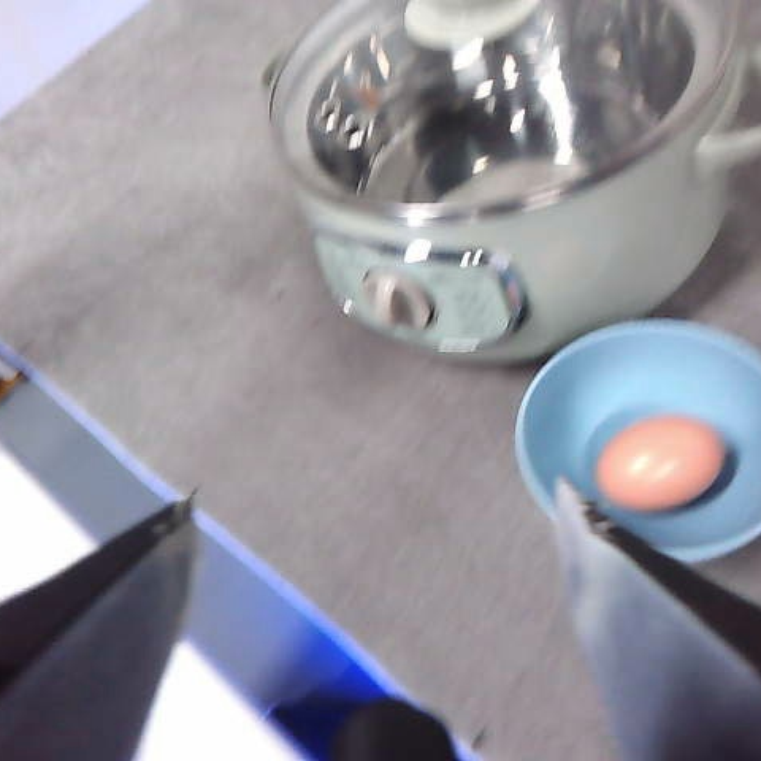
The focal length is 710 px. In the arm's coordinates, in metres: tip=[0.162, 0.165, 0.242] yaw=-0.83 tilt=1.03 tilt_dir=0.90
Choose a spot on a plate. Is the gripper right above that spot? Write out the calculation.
Plate: pixel (750, 398)
Where the gripper would land: (509, 745)
Offset right in the image ~ 0.131 m
Offset up in the image ~ 0.137 m
Image right, in the arm's axes = (cos(yaw), sin(yaw)) = (cos(-0.83), sin(-0.83)) = (0.675, -0.738)
Image up, in the arm's axes = (-sin(yaw), cos(yaw)) = (0.738, 0.675)
Move = offset right * image right + offset up * image up = 0.131 * (0.675, -0.738) + 0.137 * (0.738, 0.675) = (0.190, -0.004) m
New position = tip + move = (0.162, 0.165) + (0.190, -0.004) = (0.352, 0.161) m
Length of the move = sqrt(0.190**2 + (-0.004)**2) = 0.190 m
Lined up (within 0.02 m)? 0.190 >= 0.02, so no
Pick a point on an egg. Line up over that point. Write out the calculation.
Egg: pixel (660, 465)
Where the gripper would land: (509, 745)
Offset right in the image ~ 0.084 m
Offset up in the image ~ 0.107 m
Image right, in the arm's axes = (cos(yaw), sin(yaw)) = (cos(-0.83), sin(-0.83)) = (0.675, -0.738)
Image up, in the arm's axes = (-sin(yaw), cos(yaw)) = (0.738, 0.675)
Move = offset right * image right + offset up * image up = 0.084 * (0.675, -0.738) + 0.107 * (0.738, 0.675) = (0.136, 0.010) m
New position = tip + move = (0.162, 0.165) + (0.136, 0.010) = (0.298, 0.175) m
Length of the move = sqrt(0.136**2 + 0.010**2) = 0.136 m
Lined up to begin with (within 0.02 m)? 0.136 >= 0.02, so no
